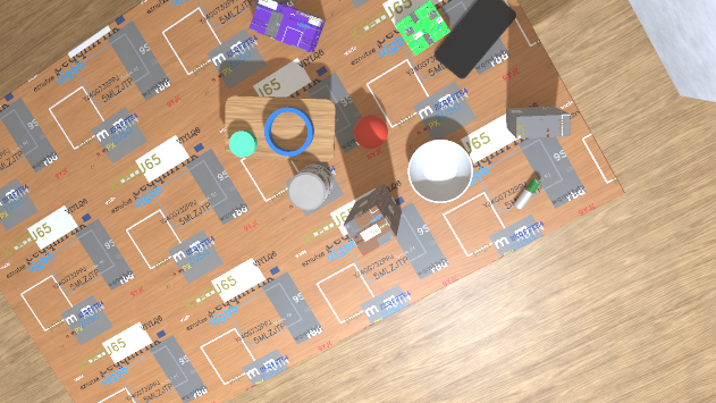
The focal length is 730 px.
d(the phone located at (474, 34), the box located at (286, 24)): 1.2 feet
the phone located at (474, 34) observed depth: 4.5 feet
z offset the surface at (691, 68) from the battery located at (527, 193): 1.0 feet
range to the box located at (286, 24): 4.4 feet
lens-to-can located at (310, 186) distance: 4.5 feet
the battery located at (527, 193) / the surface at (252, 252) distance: 1.9 feet
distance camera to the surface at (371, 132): 4.6 feet
